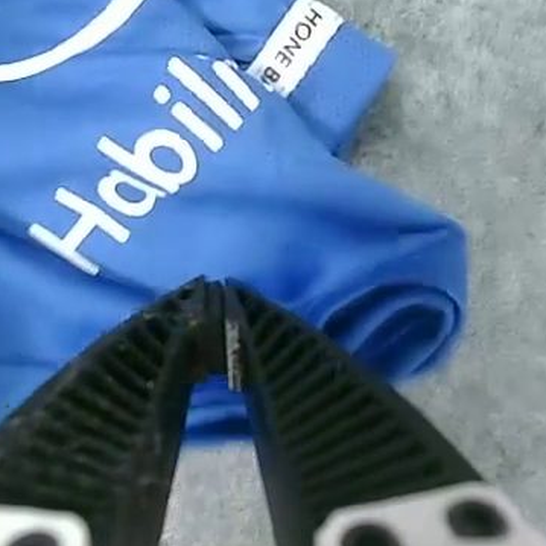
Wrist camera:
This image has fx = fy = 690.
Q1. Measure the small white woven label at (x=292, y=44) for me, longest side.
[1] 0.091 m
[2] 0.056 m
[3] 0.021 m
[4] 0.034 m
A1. 3

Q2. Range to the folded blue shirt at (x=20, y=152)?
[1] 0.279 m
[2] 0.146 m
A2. 2

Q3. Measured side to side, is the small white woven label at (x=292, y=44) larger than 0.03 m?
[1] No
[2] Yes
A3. 1

